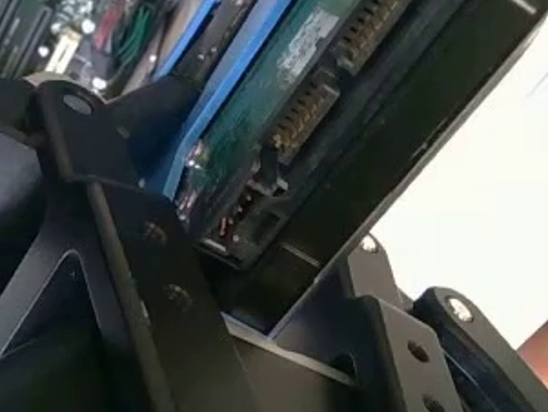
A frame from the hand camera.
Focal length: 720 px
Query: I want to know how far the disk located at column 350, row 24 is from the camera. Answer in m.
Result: approximately 0.104 m
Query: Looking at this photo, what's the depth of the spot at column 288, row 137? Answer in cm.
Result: approximately 11.2 cm
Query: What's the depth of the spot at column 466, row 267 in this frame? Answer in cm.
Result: approximately 56.1 cm
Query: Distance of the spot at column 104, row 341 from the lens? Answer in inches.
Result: approximately 3.1 in
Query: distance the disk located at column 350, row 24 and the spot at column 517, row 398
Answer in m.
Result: approximately 0.060 m
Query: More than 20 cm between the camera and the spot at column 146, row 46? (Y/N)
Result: Y
